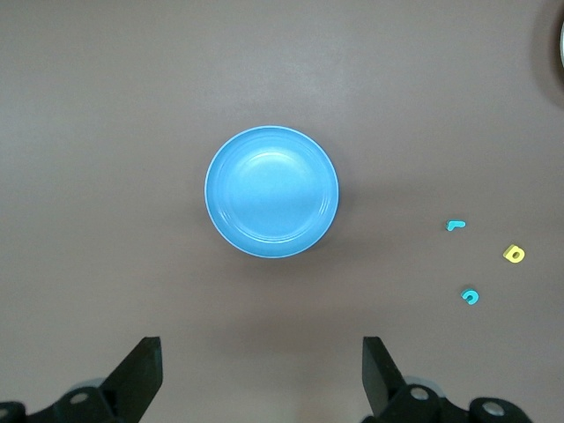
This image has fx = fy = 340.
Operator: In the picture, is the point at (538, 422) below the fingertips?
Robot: Yes.
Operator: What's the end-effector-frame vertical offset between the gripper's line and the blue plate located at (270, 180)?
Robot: Should be 8.4 cm up.
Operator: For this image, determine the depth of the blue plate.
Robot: It's about 51.3 cm away.
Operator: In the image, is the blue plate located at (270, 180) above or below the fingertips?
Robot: The blue plate located at (270, 180) appears above the fingertips in the image.
